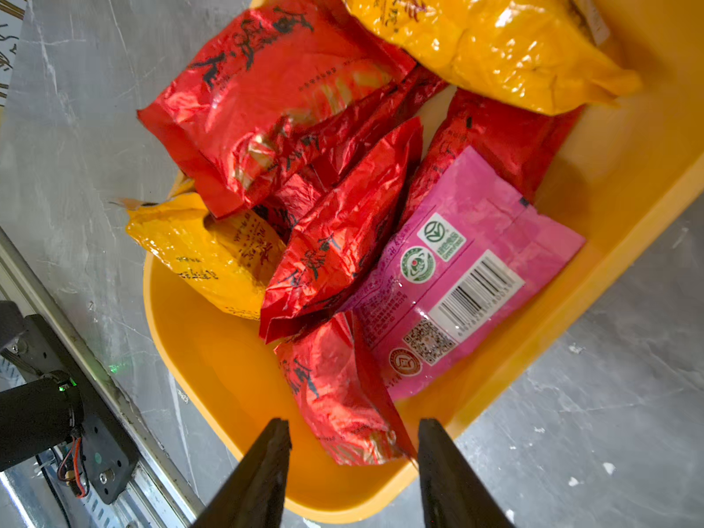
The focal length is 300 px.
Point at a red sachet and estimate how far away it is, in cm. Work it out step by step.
Pixel: (328, 367)
Edges: (303, 417), (383, 382)
Span in pixels = sqrt((383 - 303)^2 + (417 - 382)^2) = 87 px
Real span: about 3.4 cm
Distance from the camera = focal length * real span / span in pixels = 300 * 3.4 / 87 = 11.7 cm
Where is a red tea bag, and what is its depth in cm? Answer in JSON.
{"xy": [249, 112], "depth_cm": 11.0}
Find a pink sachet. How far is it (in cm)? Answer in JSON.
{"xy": [475, 251], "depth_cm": 11.3}
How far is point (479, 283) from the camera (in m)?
0.112
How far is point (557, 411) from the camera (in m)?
0.151
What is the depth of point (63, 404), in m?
0.286
